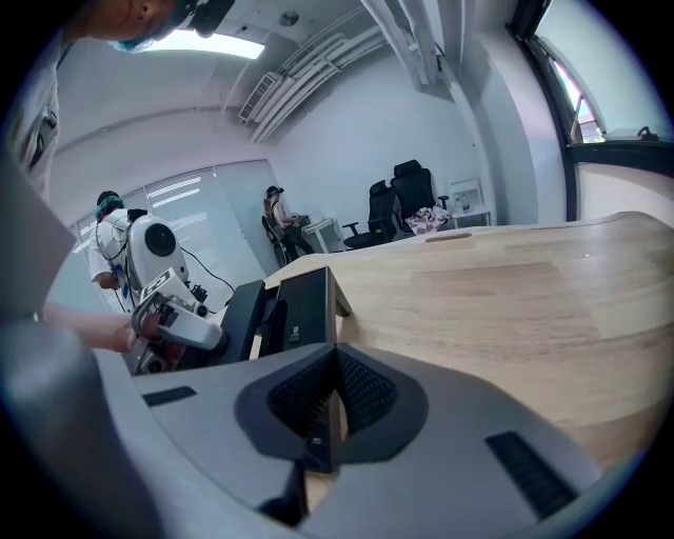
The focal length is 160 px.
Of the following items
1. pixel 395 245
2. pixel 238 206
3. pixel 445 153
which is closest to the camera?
pixel 395 245

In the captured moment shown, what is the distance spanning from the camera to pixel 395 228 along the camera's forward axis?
6.158 ft

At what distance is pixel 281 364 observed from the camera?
0.072 metres

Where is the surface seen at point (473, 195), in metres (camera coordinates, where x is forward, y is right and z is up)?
(1.474, 1.641, 0.853)

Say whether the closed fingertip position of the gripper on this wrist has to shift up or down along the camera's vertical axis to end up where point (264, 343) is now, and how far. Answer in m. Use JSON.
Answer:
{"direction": "down", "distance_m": 0.032}

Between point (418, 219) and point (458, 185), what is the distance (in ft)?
2.334

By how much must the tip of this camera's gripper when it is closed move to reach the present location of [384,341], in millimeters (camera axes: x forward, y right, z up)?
(74, 66, -39)

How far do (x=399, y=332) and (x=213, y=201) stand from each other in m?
2.915

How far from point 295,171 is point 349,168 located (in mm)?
1117

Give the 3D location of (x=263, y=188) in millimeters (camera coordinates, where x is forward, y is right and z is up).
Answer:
(2642, -1346, 1434)

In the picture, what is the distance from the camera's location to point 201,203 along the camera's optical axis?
1888 millimetres

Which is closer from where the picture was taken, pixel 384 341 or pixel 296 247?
pixel 384 341

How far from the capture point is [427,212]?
1616 millimetres

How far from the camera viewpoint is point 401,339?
174 millimetres

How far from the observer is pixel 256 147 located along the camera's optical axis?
2.451 meters

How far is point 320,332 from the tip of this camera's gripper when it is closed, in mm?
32

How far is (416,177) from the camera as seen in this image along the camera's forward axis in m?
1.737

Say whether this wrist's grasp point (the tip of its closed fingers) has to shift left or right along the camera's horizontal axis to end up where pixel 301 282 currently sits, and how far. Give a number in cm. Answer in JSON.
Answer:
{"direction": "left", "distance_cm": 3.5}

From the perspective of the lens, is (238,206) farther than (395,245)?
Yes

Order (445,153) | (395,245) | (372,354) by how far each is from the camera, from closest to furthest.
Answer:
(372,354) < (395,245) < (445,153)

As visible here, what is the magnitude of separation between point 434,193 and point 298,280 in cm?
226.3

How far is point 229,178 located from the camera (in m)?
2.171

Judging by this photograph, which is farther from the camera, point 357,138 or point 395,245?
point 357,138

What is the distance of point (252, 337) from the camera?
141mm

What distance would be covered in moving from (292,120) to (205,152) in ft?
5.238

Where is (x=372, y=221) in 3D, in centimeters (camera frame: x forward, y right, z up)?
(163.6, 37.9, 47.4)

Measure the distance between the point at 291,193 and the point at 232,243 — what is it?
1.513m
